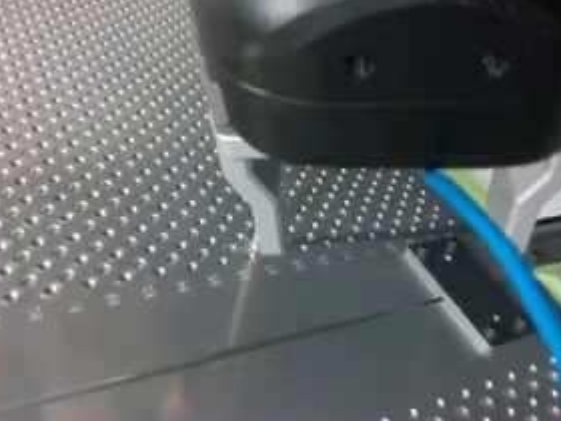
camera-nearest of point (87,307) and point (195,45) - point (87,307)
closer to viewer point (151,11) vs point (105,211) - point (105,211)
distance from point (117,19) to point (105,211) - 11.9 inches
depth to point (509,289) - 17.1 inches
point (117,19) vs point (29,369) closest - point (29,369)
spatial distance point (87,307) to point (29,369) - 1.8 inches
